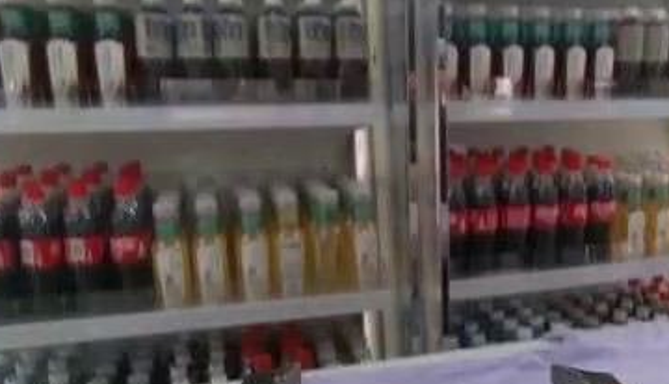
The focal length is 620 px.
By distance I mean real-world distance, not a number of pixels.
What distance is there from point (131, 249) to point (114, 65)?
203mm

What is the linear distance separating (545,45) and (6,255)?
0.701m

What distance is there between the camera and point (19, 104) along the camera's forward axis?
0.686 metres

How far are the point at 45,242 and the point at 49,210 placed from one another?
0.113 feet

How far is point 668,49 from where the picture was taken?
88.4 centimetres

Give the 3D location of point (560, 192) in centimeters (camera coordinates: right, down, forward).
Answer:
(31.1, 0.0, 81.9)

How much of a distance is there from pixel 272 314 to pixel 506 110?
0.390m

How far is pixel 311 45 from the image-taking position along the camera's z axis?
732mm

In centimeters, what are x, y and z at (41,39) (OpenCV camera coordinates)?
(-31.6, -16.4, 70.6)

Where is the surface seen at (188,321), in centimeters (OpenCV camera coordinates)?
(-16.2, 14.6, 69.5)

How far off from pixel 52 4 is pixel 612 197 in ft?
2.413

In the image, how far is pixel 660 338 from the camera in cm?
52.7

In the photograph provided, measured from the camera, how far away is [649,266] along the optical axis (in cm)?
81.9

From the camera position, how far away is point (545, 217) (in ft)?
2.626

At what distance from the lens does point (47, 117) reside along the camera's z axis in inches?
26.23

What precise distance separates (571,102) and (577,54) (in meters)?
0.081

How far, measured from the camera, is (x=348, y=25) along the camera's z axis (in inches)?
28.76

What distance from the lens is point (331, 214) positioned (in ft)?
2.407
